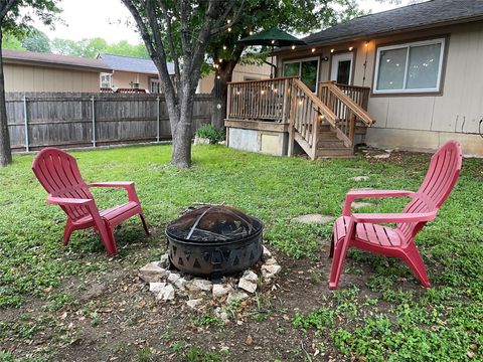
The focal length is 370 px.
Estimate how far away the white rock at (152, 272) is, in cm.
305.1
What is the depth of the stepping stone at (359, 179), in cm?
667.6
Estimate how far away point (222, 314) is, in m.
2.546
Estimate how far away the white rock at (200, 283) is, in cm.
284.6
